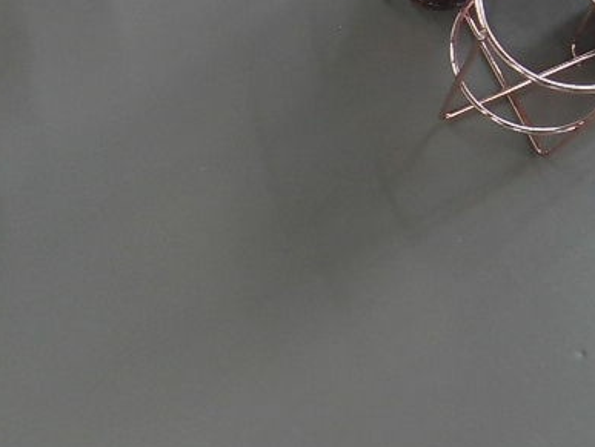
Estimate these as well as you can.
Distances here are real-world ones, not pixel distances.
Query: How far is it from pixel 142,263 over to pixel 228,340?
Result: The distance is about 63mm.
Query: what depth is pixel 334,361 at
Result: Pixel 334,361 sits about 380mm away.
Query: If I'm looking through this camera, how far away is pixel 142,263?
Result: 393mm.
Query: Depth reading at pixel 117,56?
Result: 416mm.
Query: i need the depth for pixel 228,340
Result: It's roughly 383mm from the lens.
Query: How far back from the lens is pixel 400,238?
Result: It's roughly 391mm from the lens.
